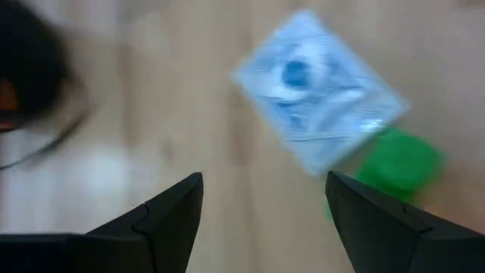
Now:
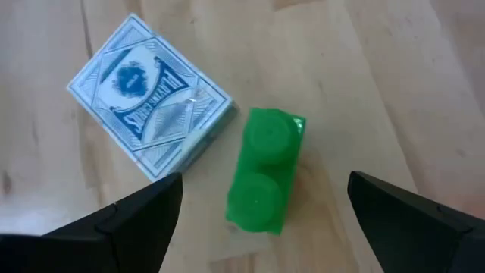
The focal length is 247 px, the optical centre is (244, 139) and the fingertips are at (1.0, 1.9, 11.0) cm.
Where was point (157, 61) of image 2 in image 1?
[327, 59]
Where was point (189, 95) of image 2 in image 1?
[362, 97]
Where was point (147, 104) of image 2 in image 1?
[312, 99]
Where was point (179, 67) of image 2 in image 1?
[352, 67]
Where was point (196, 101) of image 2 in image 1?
[367, 103]
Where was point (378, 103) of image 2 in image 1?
out of view
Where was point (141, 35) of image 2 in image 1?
[311, 31]
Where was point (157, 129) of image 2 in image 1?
[320, 124]
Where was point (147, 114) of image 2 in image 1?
[311, 108]
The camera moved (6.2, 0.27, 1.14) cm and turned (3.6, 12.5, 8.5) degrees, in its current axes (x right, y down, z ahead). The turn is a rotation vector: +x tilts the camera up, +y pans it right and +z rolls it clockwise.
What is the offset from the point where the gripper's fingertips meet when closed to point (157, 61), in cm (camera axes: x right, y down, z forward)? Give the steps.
Same point in image 1: (327, 59)
Lens distortion: small
Corrected for the turn = (327, 59) rotated by (-3.6, -12.5, -8.5) degrees = (259, 72)
Shift in x = 259 − 157 = 102 px
Pixels from centre = 259 − 244 = 15 px
Depth = (focal length × move right − pixels from centre × move ahead) / shift = (247 × 6.2 − 15 × 1.14) / 102 = (1531.4 − 17.1) / 102 = 1514.3 / 102 = 14.8 cm
Right of the camera = (x − centre x) × depth / focal length = (157 − 244) × 14.8 / 247 = -5.2 cm
Down from the camera = (y − centre y) × depth / focal length = (61 − 139) × 14.8 / 247 = -4.7 cm
Offset = (right, down, depth) − fingertips = (-5.2, -4.7, 14.8) − (1.0, 1.9, 11.0) = (-6.2, -6.6, 3.8) cm
Is that point where the fingertips would close? no
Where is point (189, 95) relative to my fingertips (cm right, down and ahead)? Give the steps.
Same point in image 1: (362, 97)
Lens distortion: small
Corrected for the turn = (362, 97) rotated by (-3.6, -12.5, -8.5) degrees = (295, 103)
Shift in x = 295 − 189 = 106 px
Pixels from centre = 295 − 244 = 51 px
Depth = (focal length × move right − pixels from centre × move ahead) / shift = (247 × 6.2 − 51 × 1.14) / 106 = (1531.4 − 58.14) / 106 = 1473.26 / 106 = 13.9 cm
Right of the camera = (x − centre x) × depth / focal length = (189 − 244) × 13.9 / 247 = -3.1 cm
Down from the camera = (y − centre y) × depth / focal length = (95 − 139) × 13.9 / 247 = -2.5 cm
Offset = (right, down, depth) − fingertips = (-3.1, -2.5, 13.9) − (1.0, 1.9, 11.0) = (-4.1, -4.4, 2.9) cm
Is that point where the fingertips would close? no
